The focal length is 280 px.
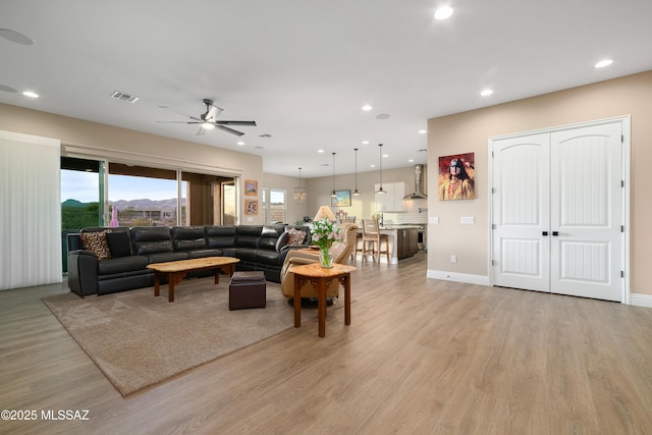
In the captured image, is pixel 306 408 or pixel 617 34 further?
pixel 617 34

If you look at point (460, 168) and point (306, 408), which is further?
point (460, 168)

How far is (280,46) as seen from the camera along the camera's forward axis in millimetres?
3045

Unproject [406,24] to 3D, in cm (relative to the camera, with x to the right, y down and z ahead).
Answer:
(78, -186, 271)

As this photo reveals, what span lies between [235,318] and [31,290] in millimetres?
3887

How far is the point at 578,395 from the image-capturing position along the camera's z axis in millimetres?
1844

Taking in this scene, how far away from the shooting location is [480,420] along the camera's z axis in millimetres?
1621

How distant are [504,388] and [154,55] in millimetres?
4623

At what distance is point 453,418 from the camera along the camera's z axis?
1.64m

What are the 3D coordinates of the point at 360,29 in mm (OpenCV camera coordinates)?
(337, -1863, 2764)

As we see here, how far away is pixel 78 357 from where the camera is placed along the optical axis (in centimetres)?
235

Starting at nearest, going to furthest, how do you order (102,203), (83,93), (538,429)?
1. (538,429)
2. (83,93)
3. (102,203)

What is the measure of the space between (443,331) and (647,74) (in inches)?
169

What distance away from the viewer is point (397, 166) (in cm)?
1043

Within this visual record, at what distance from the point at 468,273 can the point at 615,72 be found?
3390 mm

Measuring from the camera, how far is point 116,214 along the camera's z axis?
19.7ft

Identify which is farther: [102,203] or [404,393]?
[102,203]

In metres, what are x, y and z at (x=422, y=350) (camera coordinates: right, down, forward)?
(0.85, 1.17, 2.46)

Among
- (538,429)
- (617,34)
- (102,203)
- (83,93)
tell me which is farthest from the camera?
(102,203)

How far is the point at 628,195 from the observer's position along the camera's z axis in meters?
3.70

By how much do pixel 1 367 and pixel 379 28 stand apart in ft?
14.2

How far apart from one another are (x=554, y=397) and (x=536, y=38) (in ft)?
10.9

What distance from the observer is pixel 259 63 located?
3418mm
